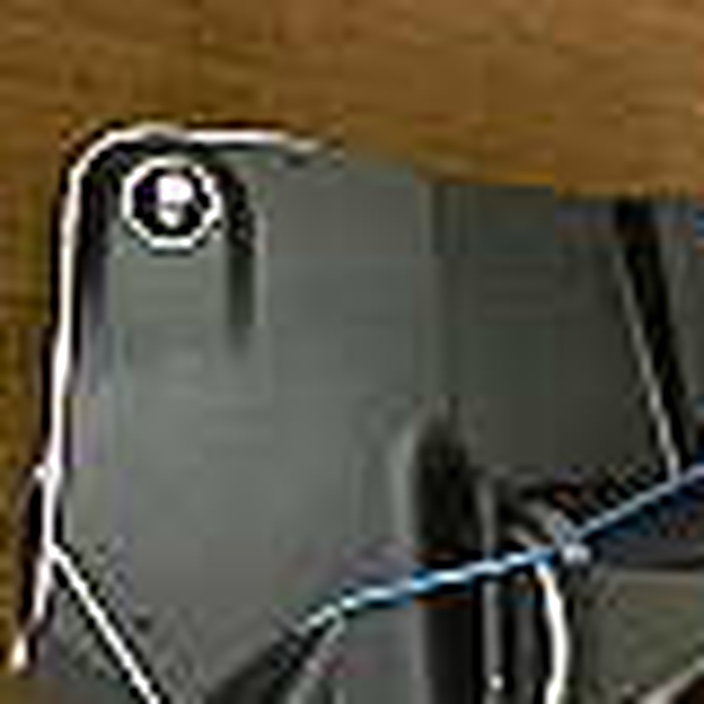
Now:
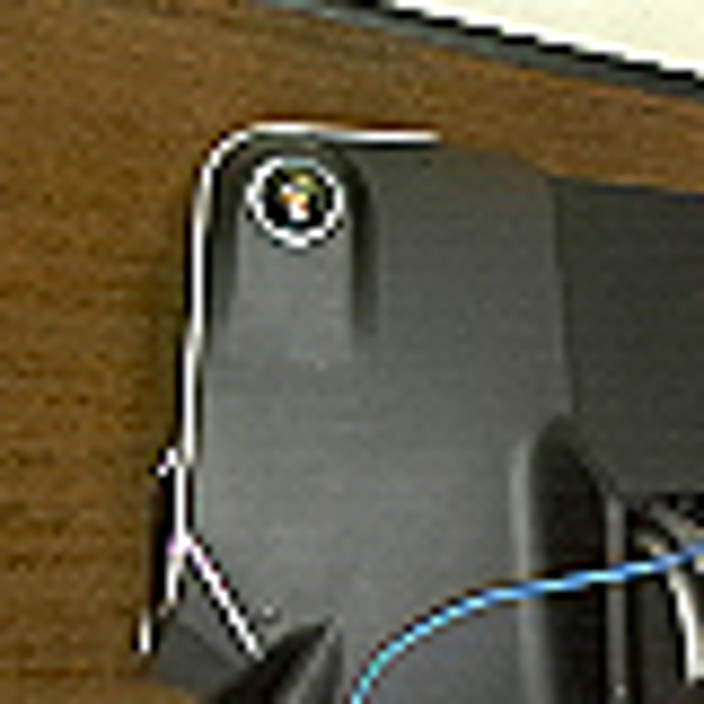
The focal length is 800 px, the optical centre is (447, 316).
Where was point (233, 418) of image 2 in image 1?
[104, 427]
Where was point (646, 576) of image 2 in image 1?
[517, 568]
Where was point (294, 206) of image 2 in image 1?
[169, 212]
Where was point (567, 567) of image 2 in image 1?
[442, 564]
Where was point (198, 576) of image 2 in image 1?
[65, 586]
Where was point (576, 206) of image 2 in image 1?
[454, 207]
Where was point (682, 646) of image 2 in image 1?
[548, 635]
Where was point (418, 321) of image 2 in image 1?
[296, 325]
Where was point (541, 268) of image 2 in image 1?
[420, 271]
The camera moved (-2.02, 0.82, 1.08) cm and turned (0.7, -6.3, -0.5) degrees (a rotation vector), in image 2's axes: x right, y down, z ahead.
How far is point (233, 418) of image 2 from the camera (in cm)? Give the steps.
Same point in image 1: (104, 427)
Lens distortion: small
With the camera's turn undone = (104, 427) rotated by (-0.7, 6.3, 0.5) degrees = (202, 430)
Shift in x = 202 - 233 = -31 px
Pixels from centre = 202 - 447 = -245 px
Depth = (focal length · move right - pixels from centre · move ahead) / shift = (800 · (-2.02) - (-245) · 1.08) / (-31) = (-1616 - (-264.6)) / (-31) = -1351.4 / (-31) = 43.6 cm
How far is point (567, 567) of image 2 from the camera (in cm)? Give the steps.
Same point in image 1: (442, 564)
Lens distortion: small
With the camera's turn undone = (442, 564) rotated by (-0.7, 6.3, 0.5) degrees = (528, 576)
Shift in x = 528 - 567 = -39 px
Pixels from centre = 528 - 447 = 81 px
Depth = (focal length · move right - pixels from centre · move ahead) / shift = (800 · (-2.02) - 81 · 1.08) / (-39) = (-1616 - 87.48) / (-39) = -1703.48 / (-39) = 43.7 cm
